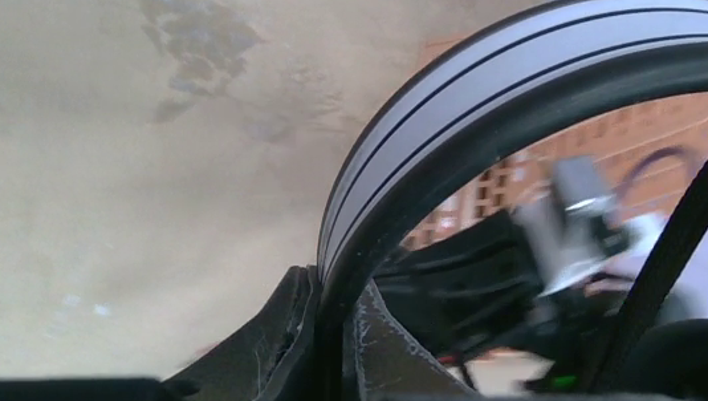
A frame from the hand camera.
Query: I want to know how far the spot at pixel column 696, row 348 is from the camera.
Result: About 17.1 centimeters.
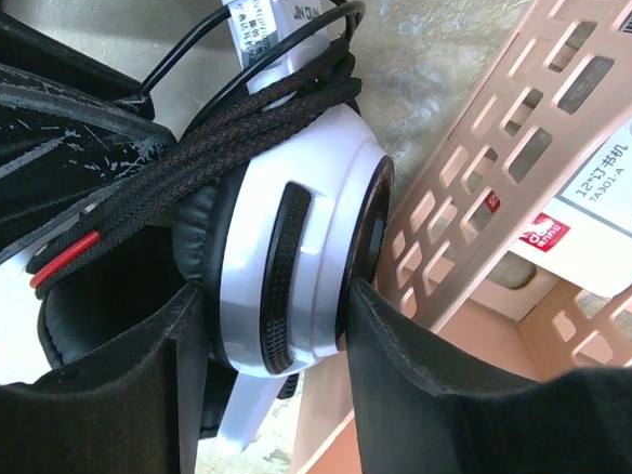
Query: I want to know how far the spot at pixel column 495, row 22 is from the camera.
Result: About 17.8 centimeters.
